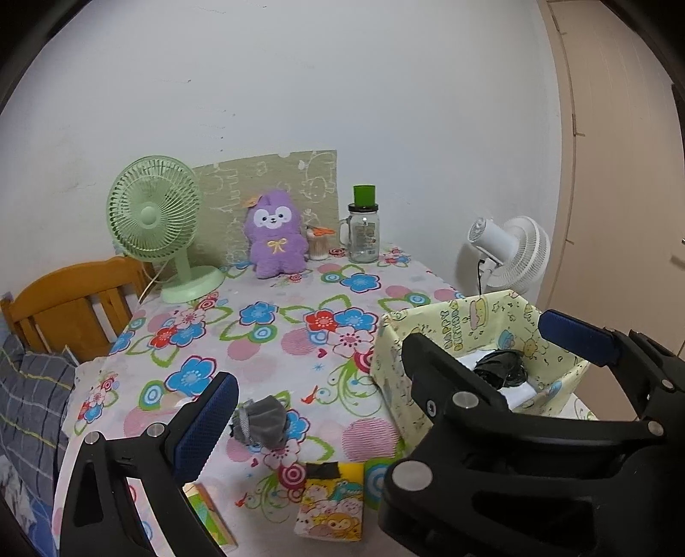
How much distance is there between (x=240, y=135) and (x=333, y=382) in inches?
24.41

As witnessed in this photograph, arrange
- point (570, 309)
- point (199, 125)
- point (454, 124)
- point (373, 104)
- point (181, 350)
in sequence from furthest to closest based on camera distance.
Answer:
point (570, 309) → point (454, 124) → point (373, 104) → point (199, 125) → point (181, 350)

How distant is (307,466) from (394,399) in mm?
104

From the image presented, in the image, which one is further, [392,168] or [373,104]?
[392,168]

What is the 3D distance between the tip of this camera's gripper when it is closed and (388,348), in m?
0.12

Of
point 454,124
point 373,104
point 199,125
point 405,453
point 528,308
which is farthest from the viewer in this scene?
point 454,124

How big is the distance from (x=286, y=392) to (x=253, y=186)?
0.54 meters

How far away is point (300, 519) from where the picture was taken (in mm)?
149

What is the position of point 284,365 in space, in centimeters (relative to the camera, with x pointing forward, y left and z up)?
(34.7, 8.3, -9.0)

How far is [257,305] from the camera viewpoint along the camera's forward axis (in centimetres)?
48.6

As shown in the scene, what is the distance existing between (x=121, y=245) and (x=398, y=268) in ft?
2.06

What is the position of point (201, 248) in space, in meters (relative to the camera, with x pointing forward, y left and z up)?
(0.646, 0.398, 0.142)

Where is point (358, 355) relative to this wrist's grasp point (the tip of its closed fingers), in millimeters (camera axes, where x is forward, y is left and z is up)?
(229, -18, -43)

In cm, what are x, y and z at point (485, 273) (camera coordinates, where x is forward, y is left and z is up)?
(76.9, -45.4, 8.4)

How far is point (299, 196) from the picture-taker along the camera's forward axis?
665 millimetres

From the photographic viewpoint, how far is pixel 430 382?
0.251ft

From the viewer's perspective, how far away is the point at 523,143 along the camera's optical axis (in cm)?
74.0

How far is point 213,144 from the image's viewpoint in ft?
1.73

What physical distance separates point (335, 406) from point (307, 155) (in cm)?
60.9

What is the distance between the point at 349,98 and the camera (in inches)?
22.18

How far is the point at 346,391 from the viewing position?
0.998 feet

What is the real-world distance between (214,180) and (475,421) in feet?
2.38

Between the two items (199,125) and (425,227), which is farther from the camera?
(425,227)

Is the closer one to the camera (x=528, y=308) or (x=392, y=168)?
(x=528, y=308)

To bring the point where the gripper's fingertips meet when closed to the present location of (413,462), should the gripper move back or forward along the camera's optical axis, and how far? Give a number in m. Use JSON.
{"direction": "back", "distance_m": 0.087}

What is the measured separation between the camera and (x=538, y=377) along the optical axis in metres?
0.25

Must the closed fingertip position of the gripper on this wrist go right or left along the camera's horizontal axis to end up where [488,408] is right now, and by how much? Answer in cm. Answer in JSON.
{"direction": "right", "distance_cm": 3.5}
